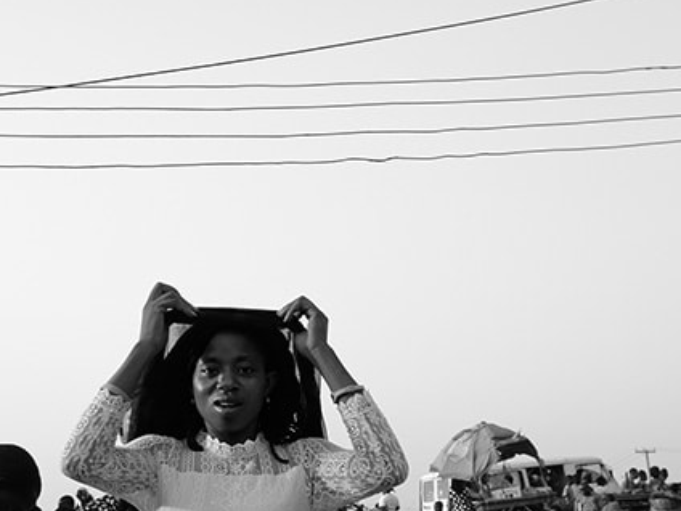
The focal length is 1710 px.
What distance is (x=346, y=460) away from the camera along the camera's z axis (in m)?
3.82

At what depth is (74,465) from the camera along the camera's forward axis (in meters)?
3.74

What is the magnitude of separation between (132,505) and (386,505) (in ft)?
98.7

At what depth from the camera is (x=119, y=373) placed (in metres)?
3.88

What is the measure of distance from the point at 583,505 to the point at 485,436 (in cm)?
442

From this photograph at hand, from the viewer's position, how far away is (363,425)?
385 centimetres

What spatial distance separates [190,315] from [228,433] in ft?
1.00

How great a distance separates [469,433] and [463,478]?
1053 millimetres

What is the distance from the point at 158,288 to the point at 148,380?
0.75ft

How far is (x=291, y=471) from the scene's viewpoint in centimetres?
379

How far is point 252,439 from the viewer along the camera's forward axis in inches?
154

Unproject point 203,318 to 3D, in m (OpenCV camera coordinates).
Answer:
(-0.32, 0.15, 4.00)

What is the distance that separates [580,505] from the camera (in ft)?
96.3

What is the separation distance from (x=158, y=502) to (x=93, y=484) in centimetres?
15

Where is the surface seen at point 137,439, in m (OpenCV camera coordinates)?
(-0.47, 0.42, 3.90)

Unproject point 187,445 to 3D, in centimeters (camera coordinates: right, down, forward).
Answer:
(-35, 43, 387)

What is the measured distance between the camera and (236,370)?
3.90 m

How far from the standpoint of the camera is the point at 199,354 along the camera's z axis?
4.00 metres
